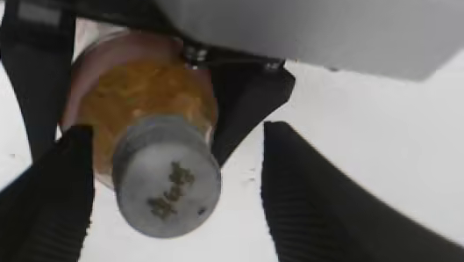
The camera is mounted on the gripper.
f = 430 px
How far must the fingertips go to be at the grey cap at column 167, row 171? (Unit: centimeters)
approx. 1.2 cm

